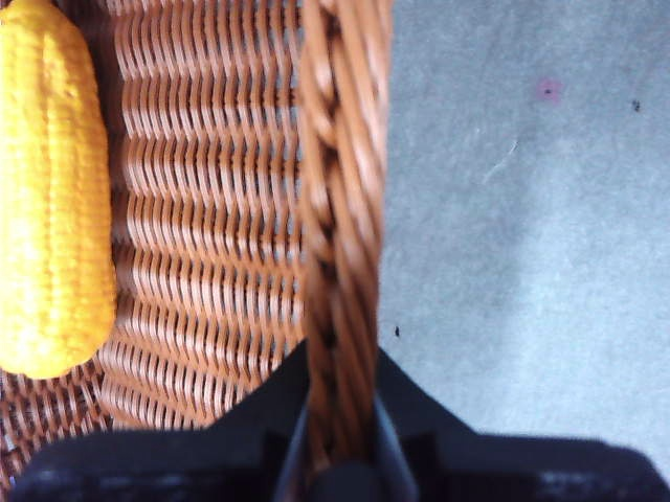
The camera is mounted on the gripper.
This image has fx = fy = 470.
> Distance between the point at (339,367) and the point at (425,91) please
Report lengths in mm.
166 mm
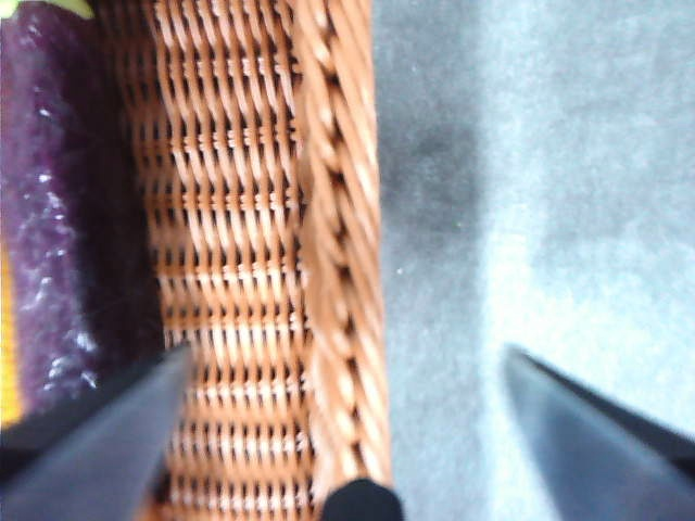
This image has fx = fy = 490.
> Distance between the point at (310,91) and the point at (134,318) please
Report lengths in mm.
87 mm
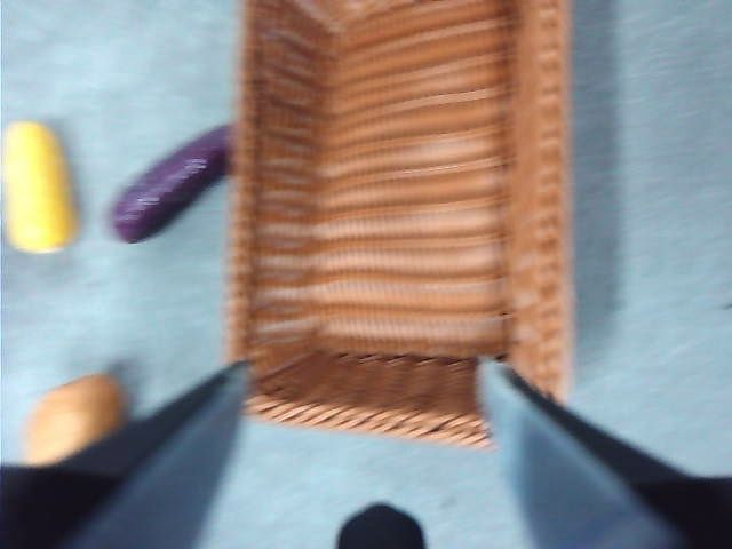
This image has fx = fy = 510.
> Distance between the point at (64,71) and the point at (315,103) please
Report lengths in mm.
304 mm
